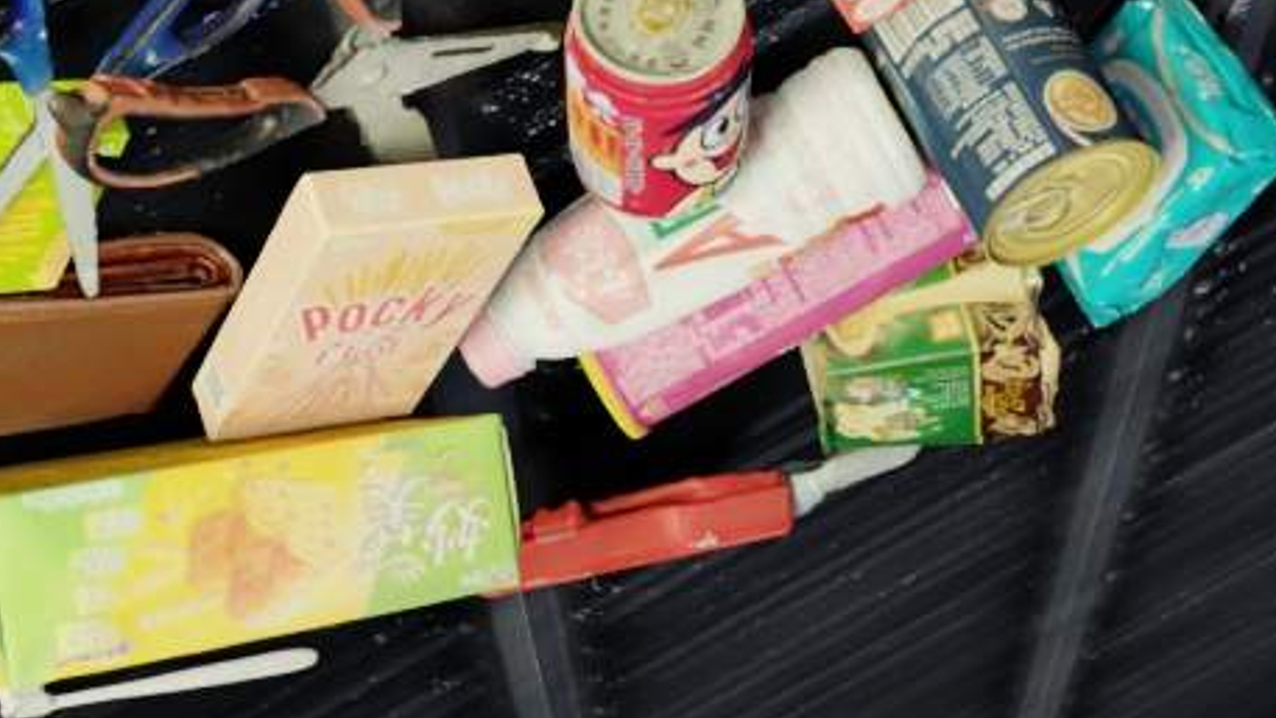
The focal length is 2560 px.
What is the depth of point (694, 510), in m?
1.21
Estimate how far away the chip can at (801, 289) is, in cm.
108.4
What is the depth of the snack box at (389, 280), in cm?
93.1
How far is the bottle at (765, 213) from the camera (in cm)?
102.6
